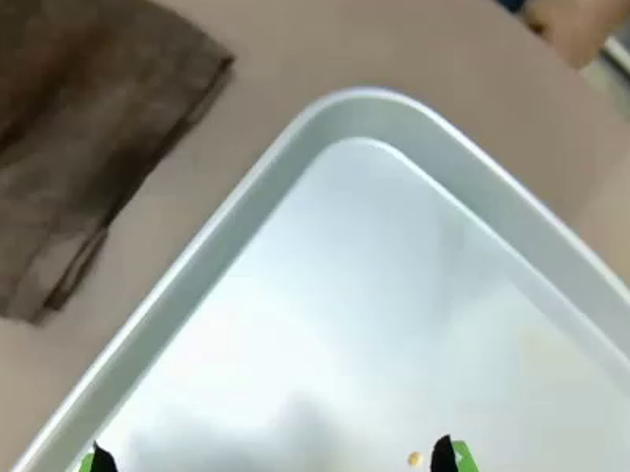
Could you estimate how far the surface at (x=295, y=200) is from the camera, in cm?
27.0 cm

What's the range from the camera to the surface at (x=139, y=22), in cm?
26.4 cm

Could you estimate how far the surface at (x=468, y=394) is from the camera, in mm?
270 mm

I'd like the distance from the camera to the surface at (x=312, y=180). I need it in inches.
10.8 in

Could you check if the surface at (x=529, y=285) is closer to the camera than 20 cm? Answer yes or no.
no

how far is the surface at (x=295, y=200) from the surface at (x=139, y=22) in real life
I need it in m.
0.118 m

